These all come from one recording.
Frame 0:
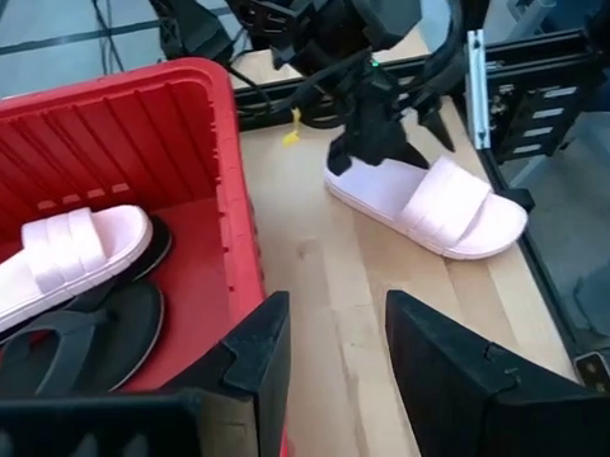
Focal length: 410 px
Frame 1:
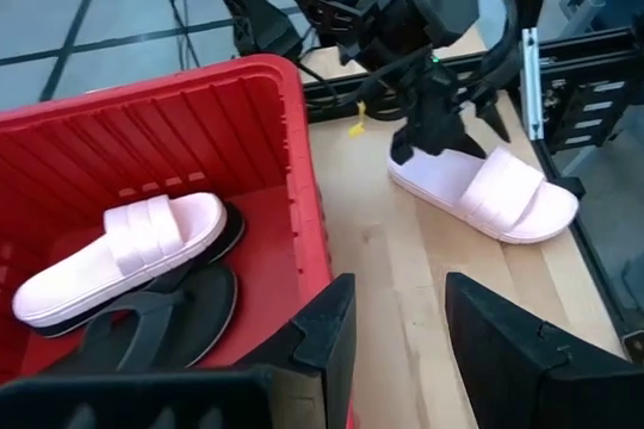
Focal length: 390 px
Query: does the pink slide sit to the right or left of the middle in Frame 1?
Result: left
